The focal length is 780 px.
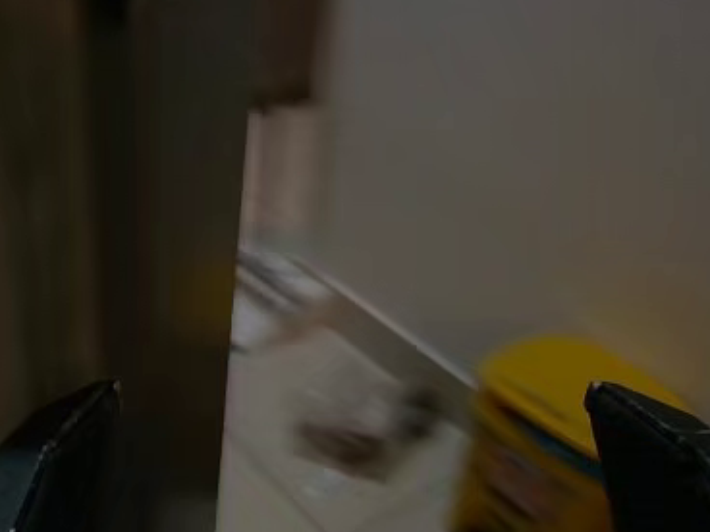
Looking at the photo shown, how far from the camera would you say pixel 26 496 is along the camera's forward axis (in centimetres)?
7.2

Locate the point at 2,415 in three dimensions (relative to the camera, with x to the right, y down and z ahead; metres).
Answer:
(-0.045, 0.019, 0.094)

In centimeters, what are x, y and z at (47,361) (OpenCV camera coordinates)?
(-3.9, 1.2, 9.4)

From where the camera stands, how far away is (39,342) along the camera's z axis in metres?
0.095

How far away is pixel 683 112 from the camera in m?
0.915

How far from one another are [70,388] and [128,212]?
0.023 metres

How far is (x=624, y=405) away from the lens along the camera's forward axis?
0.341 ft

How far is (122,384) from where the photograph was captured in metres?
0.100

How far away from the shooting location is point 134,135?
0.296ft

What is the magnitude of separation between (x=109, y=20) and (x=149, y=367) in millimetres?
48

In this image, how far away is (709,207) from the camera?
36.13 inches

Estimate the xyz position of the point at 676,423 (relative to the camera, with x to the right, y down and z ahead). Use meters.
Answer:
(0.038, 0.019, 0.094)

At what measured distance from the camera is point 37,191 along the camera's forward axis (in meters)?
0.088

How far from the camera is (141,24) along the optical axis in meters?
0.084

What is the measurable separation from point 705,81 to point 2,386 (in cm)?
94.5
